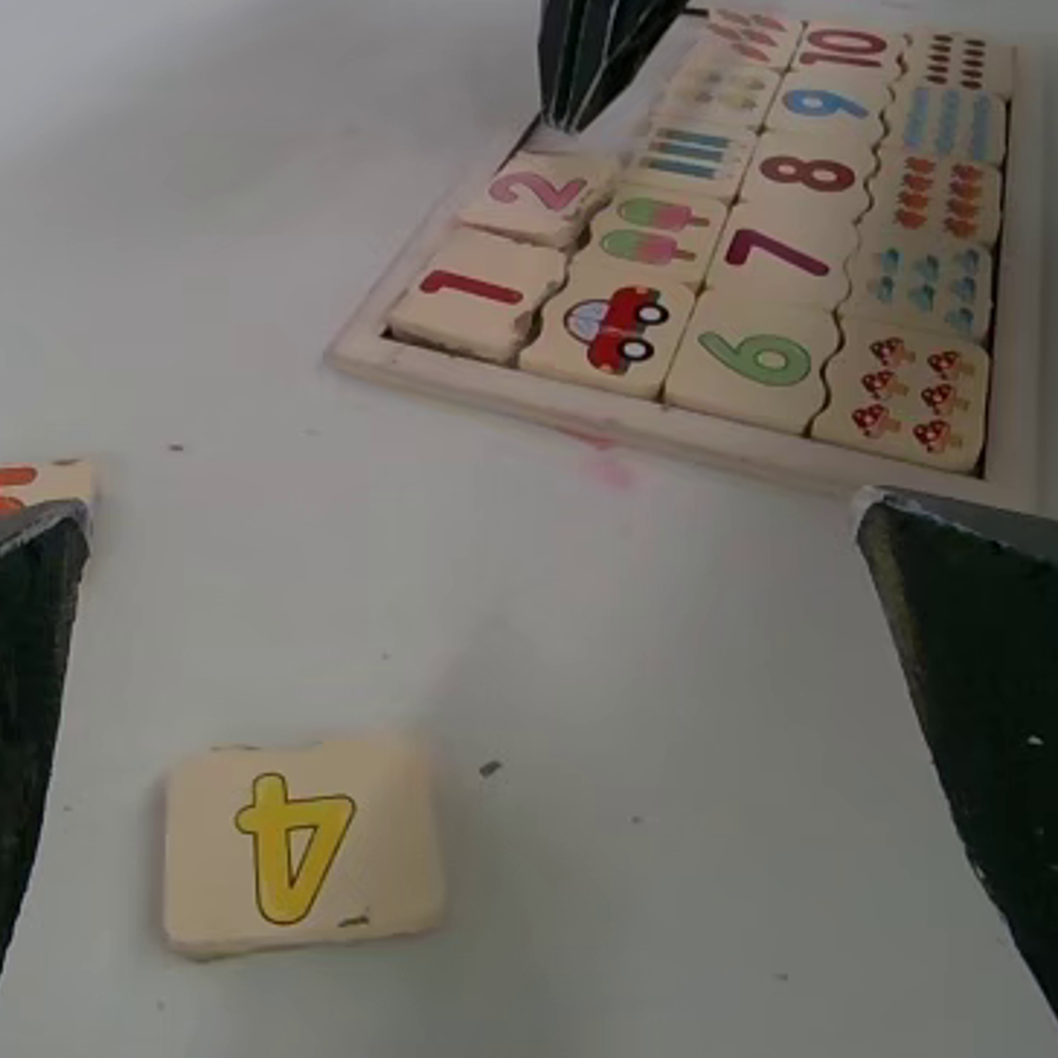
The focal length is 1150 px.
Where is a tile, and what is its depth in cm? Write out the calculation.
Location: (295, 850)
Opposite edges: (163, 858), (434, 830)
Span in pixels = sqrt((434 - 163)^2 + (858 - 830)^2) = 272 px
Physical span ≈ 3.5 cm
Distance = focal length * physical span / span in pixels = 1150 * 3.5 / 272 = 14.8 cm
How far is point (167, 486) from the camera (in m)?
0.203
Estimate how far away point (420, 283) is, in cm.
23.8
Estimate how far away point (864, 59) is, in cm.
31.0
